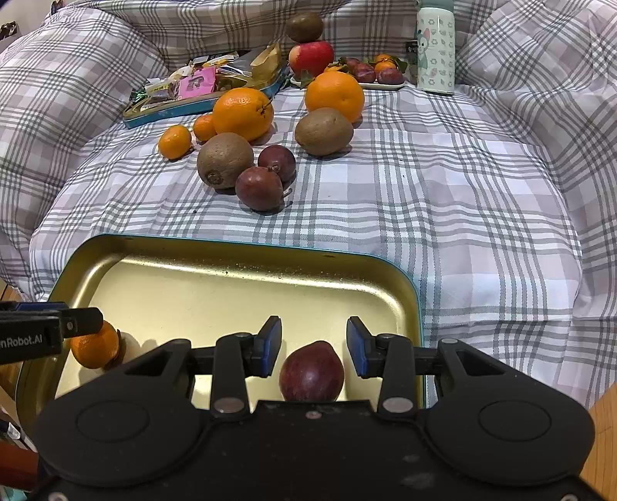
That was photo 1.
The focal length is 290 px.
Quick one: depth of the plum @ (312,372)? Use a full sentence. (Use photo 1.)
Measured from the camera, the plum @ (312,372) is 6.1 in away.
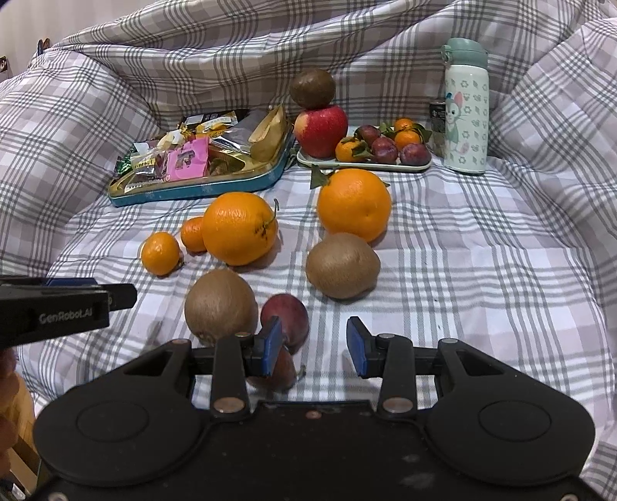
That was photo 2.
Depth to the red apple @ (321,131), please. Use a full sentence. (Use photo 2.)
The red apple @ (321,131) appears at a camera distance of 14.1 in.
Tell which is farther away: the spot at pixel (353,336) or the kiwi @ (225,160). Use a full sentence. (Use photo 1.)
Of the spot at pixel (353,336) and the kiwi @ (225,160), the one sitting further away is the kiwi @ (225,160).
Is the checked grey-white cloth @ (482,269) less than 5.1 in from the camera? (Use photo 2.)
No
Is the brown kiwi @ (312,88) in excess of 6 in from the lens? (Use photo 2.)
Yes
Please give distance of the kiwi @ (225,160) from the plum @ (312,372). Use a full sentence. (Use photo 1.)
Measured in 3D, the distance from the kiwi @ (225,160) to the plum @ (312,372) is 7.5 in.
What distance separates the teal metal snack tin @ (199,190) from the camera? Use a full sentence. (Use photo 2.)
The range from the camera to the teal metal snack tin @ (199,190) is 13.9 in.
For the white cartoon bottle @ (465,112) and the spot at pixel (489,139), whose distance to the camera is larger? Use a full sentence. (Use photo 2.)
Looking at the white cartoon bottle @ (465,112) and the spot at pixel (489,139), the one further back is the spot at pixel (489,139).
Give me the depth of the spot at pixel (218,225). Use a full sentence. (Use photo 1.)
The spot at pixel (218,225) sits 9.1 in from the camera.
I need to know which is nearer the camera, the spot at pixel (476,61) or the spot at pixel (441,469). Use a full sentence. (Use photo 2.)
Looking at the spot at pixel (476,61) and the spot at pixel (441,469), what sits nearer the lens is the spot at pixel (441,469).
